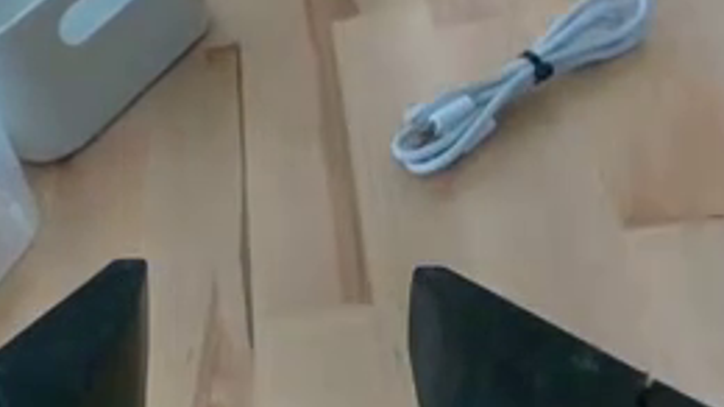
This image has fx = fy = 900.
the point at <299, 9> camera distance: 43.3 cm.
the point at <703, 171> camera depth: 34.2 cm.
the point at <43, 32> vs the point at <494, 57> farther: The point at <494, 57>.
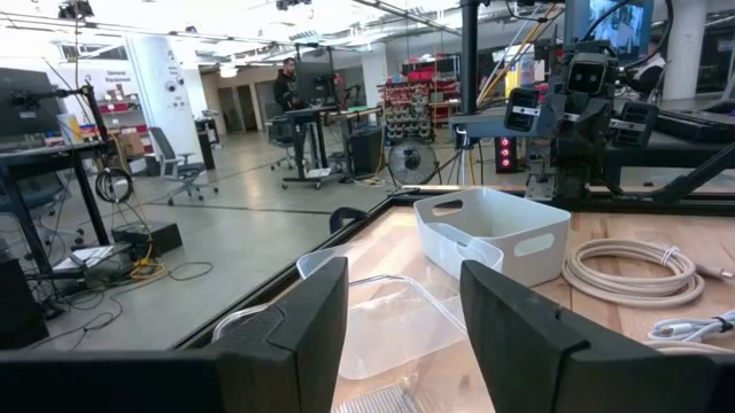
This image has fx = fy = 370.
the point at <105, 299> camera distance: 240.1 cm.
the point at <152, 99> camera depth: 426.0 cm.
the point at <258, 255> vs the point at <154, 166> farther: The point at <154, 166>.
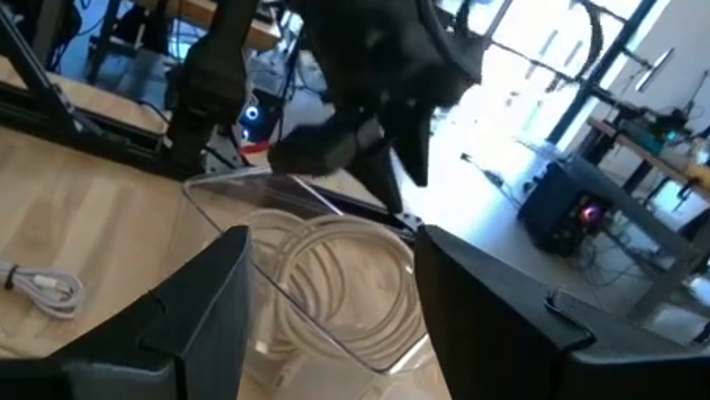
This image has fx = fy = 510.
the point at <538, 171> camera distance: 447.7 cm.
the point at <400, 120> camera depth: 36.8 cm.
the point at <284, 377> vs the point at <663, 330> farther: The point at <663, 330>.
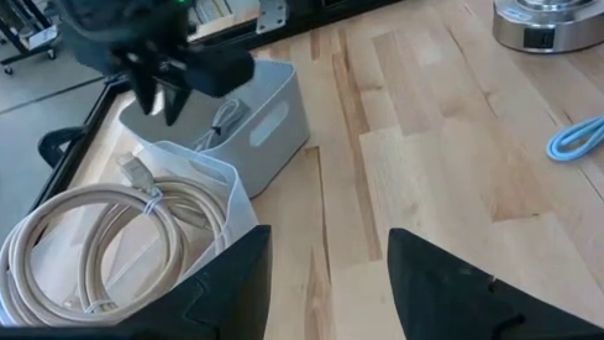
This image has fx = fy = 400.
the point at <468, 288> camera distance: 7.1 cm.
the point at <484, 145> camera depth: 36.6 cm.
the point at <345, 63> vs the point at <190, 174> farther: The point at <345, 63>.
